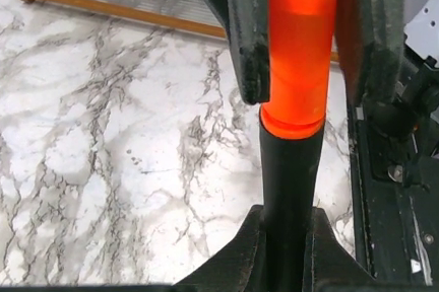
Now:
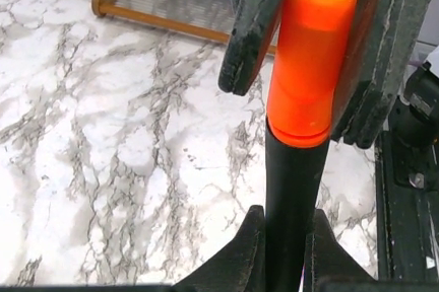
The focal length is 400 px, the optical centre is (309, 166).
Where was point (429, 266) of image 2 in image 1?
[414, 270]
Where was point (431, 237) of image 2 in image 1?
[415, 237]
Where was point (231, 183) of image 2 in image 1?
[183, 187]
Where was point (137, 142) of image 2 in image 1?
[70, 145]
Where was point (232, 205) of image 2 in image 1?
[184, 213]
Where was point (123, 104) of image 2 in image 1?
[54, 102]
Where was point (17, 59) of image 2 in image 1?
out of view
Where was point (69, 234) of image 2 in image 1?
out of view
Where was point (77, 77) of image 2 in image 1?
out of view
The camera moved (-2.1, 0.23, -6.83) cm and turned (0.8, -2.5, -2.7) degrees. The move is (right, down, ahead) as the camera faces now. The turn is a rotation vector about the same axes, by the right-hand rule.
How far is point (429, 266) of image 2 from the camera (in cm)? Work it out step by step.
Same point in image 1: (414, 270)
Lens distortion: small
Corrected for the turn = (414, 270) rotated by (-0.8, 2.5, 2.7) degrees = (428, 283)
Parallax in y = 283 − 266 = 17 px
Pixels from centre = 283 − 166 = 117 px
Depth = (focal length × move down − pixels from centre × move ahead) ÷ parallax = (400 × 0.23 − 117 × (-6.83)) ÷ 17 = (92 − (-799.11)) ÷ 17 = 891.11 ÷ 17 = 52.4 cm
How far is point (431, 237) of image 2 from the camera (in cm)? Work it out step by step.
Same point in image 1: (415, 237)
Lens distortion: small
Corrected for the turn = (415, 237) rotated by (-0.8, 2.5, 2.7) degrees = (431, 249)
Parallax in y = 249 − 237 = 12 px
Pixels from centre = 249 − 166 = 83 px
Depth = (focal length × move down − pixels from centre × move ahead) ÷ parallax = (400 × 0.23 − 83 × (-6.83)) ÷ 12 = (92 − (-566.89)) ÷ 12 = 658.89 ÷ 12 = 54.9 cm
